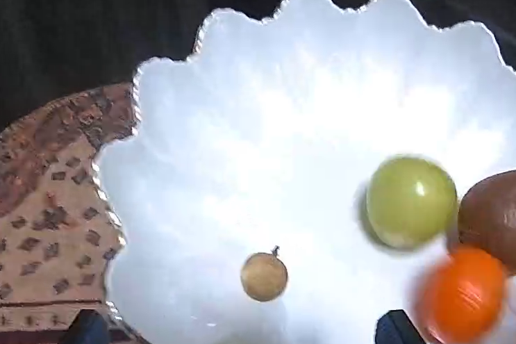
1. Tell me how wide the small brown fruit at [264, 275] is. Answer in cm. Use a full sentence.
To fit around the small brown fruit at [264, 275], the fingers should spread 2.3 centimetres.
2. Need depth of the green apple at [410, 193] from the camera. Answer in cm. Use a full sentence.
The green apple at [410, 193] appears at a camera distance of 19.9 centimetres.
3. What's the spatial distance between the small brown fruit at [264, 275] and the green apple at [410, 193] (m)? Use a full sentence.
The distance of the small brown fruit at [264, 275] from the green apple at [410, 193] is about 0.082 metres.
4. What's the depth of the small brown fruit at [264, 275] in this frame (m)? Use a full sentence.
The depth of the small brown fruit at [264, 275] is 0.204 metres.
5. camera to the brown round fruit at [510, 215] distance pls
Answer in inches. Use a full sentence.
The z-distance from the camera to the brown round fruit at [510, 215] is 7.3 inches.
